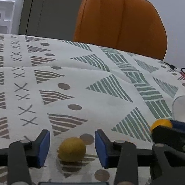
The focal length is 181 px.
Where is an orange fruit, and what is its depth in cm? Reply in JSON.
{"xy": [160, 123], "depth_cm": 15.7}
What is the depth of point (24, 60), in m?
0.297
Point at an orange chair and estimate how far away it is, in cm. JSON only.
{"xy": [119, 22], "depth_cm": 70.4}
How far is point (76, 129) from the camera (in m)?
0.205
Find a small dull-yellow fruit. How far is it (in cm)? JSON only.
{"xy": [72, 149], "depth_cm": 16.6}
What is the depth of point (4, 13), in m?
1.366
